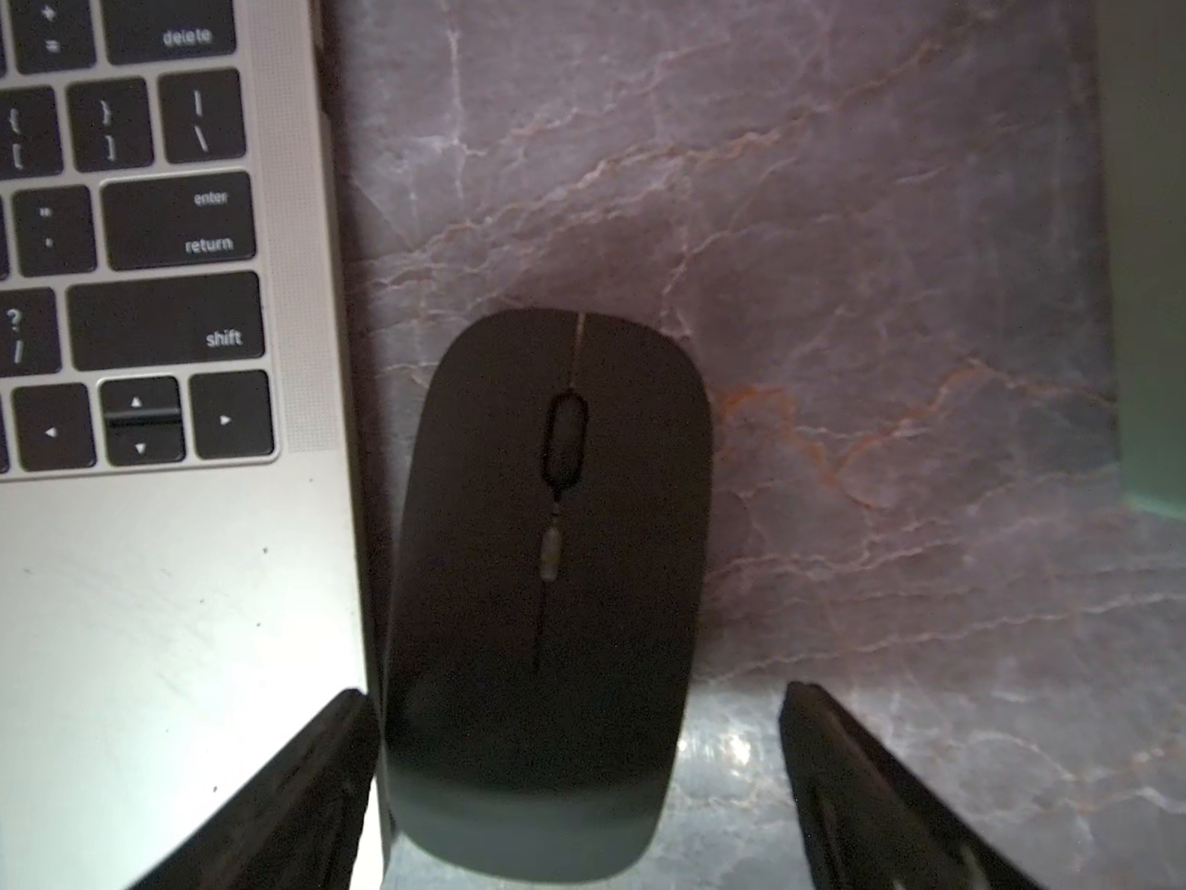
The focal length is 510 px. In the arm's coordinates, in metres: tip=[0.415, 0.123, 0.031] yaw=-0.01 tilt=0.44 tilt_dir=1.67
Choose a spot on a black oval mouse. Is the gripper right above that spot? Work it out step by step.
Black oval mouse: pixel (548, 573)
Going straight down, the gripper lands at: (577, 719)
Offset right in the picture ≈ -0.005 m
Offset up in the picture ≈ 0.026 m
Picture right, in the arm's axes = (cos(yaw), sin(yaw)) = (cos(-0.01), sin(-0.01)) = (1.000, -0.010)
Picture up, in the arm's axes = (-sin(yaw), cos(yaw)) = (0.010, 1.000)
Move = offset right × picture right + offset up × picture up = -0.005 × (1.000, -0.010) + 0.026 × (0.010, 1.000) = (-0.005, 0.026) m
Goal = tip + move = (0.415, 0.123) + (-0.005, 0.026) = (0.410, 0.149) m
Length of the move = √((-0.005)² + 0.026²) = 0.026 m
Lined up (within 0.02 m)? 0.026 ≥ 0.02, so no
